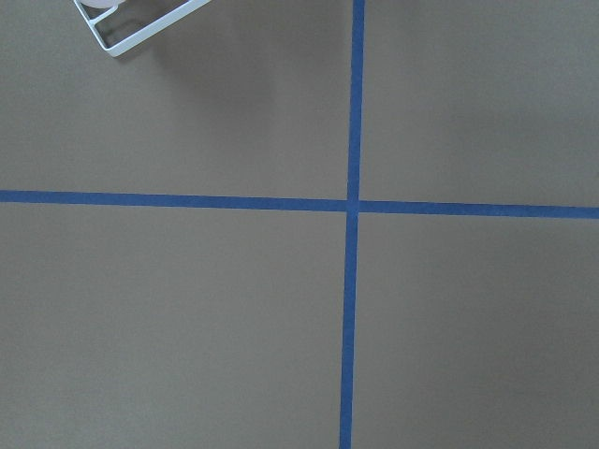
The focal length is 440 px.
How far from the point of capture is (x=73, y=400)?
1.190ft

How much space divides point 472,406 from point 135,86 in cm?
38.7

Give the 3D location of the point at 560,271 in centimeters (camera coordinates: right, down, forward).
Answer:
(21.7, 3.7, 36.2)

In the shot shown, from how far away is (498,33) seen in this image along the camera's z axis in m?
0.36

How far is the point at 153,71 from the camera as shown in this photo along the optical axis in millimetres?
360

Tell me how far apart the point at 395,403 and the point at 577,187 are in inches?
9.29

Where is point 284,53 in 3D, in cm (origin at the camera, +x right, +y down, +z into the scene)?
(-1.3, -14.3, 36.0)

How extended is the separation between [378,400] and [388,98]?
9.91 inches

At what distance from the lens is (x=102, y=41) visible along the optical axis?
1.158 feet

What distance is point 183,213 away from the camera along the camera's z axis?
361mm

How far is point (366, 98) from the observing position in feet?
1.18

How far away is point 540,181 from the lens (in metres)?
0.36

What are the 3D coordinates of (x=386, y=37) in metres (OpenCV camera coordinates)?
(0.071, -0.157, 0.360)

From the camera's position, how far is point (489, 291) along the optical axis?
36.2 centimetres

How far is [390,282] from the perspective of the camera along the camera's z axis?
36.2cm

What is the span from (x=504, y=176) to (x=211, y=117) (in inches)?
9.76

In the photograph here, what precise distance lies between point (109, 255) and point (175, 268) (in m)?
0.06

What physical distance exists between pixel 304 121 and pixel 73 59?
19.8cm
